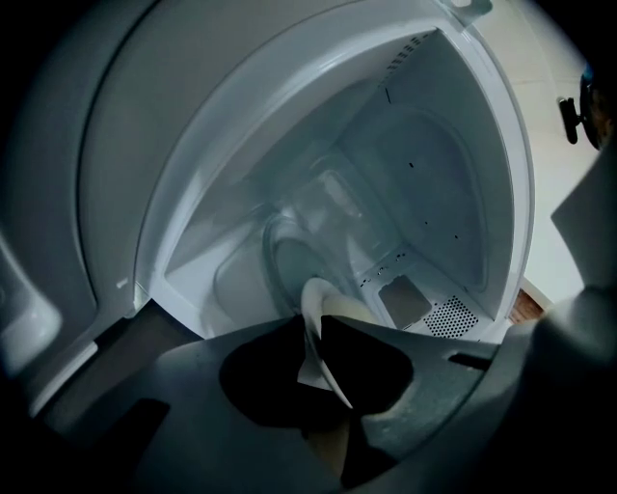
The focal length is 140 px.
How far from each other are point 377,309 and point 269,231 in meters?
0.248

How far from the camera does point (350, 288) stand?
1.027ft

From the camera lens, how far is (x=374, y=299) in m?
0.282

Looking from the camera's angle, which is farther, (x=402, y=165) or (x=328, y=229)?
(x=328, y=229)

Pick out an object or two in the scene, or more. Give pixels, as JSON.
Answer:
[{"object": "glass turntable", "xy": [290, 256]}, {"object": "plate", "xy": [313, 300]}]

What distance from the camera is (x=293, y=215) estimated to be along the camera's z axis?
302mm

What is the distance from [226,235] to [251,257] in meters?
0.031

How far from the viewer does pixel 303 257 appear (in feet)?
0.754

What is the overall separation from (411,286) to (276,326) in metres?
0.268

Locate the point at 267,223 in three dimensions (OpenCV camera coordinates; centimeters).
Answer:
(-6.1, -3.2, 20.6)

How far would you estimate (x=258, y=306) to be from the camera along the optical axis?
10.6cm

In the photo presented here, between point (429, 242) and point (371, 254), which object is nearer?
point (429, 242)

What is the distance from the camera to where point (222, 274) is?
0.314 feet

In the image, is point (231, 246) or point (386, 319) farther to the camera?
point (386, 319)

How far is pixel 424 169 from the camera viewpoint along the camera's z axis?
128 millimetres

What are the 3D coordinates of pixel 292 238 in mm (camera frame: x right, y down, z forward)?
(-29, -11, 245)

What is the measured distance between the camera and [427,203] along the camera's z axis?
0.163m

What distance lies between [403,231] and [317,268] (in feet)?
0.641
